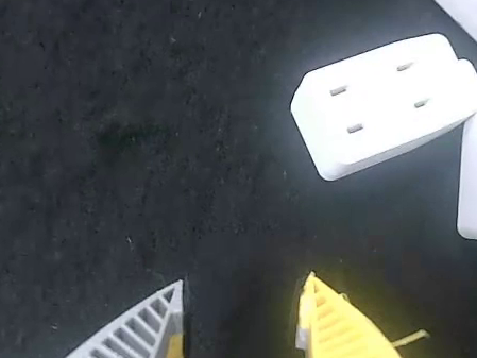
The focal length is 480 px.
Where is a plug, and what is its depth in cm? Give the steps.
Position in the image: (372, 106)
Edge pixels: (302, 133), (472, 67)
Size in pixels = √((472 - 302)² + (133 - 67)²) = 182 px
True size ≈ 5.2 cm
Distance = focal length · true size / size in pixels = 480 · 5.2 / 182 = 13.7 cm
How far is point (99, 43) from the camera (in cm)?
15.9
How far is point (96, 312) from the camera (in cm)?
14.7
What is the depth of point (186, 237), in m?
0.151
